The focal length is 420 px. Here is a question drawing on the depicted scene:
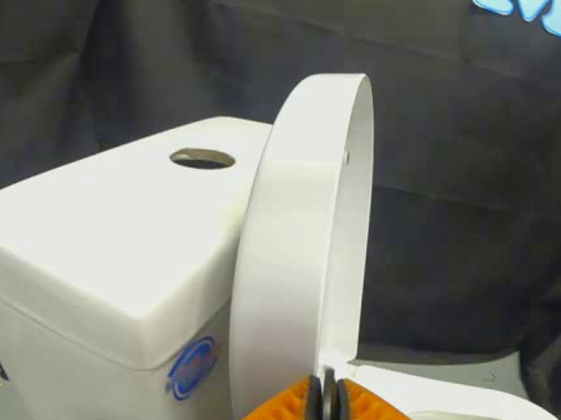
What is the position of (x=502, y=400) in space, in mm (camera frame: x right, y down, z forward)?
(316, 331, 490)

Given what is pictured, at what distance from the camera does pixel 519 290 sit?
1159 mm

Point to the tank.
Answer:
(99, 245)

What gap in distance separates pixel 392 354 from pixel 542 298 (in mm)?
559

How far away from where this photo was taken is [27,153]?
2.787ft

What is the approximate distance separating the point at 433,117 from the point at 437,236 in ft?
1.249

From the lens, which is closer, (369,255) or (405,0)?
(405,0)

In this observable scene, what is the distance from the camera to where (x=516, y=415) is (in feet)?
1.502

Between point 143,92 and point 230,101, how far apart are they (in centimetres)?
22.0

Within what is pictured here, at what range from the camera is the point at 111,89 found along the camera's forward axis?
3.121ft

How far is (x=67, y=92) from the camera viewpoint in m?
0.887

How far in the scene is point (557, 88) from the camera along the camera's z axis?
2.915 feet

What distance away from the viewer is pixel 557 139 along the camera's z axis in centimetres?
94.3

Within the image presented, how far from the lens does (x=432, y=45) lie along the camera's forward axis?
89.8cm

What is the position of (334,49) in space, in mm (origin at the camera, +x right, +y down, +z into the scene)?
(121, -443, 926)

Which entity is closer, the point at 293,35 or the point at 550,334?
the point at 293,35

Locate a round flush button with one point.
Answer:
[203, 156]

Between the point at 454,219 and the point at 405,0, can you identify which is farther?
the point at 454,219

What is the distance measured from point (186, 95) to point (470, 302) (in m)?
1.080
